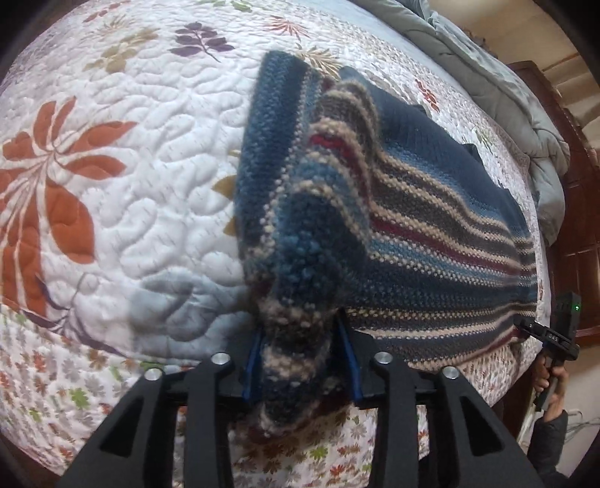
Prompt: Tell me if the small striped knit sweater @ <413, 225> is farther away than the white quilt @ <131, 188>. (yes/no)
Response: yes

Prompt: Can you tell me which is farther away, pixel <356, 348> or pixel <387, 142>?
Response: pixel <387, 142>

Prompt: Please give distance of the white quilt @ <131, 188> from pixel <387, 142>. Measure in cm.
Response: 16.3 centimeters

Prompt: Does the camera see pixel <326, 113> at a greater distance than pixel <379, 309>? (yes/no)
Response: no

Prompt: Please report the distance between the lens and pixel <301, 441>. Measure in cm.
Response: 11.1 centimeters

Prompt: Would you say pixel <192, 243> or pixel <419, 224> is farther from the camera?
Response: pixel <419, 224>

